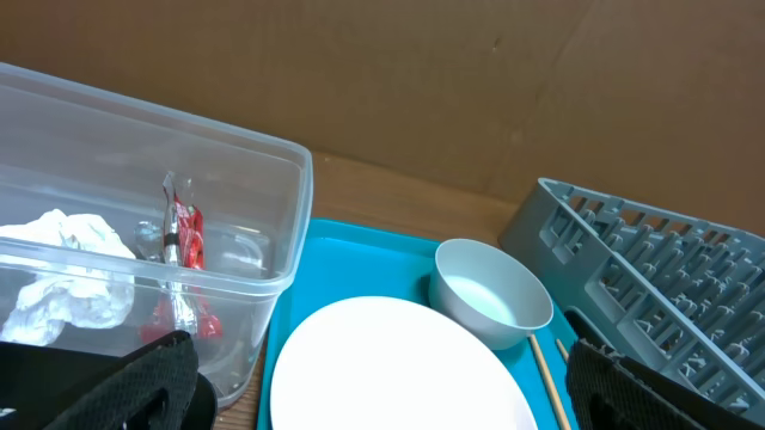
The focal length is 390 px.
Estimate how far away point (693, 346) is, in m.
0.305
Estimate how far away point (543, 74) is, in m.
0.575
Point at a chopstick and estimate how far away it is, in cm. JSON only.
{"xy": [558, 411], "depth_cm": 31.3}
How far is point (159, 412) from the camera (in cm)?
8.2
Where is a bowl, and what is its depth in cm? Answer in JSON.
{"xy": [487, 293], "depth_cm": 41.1}
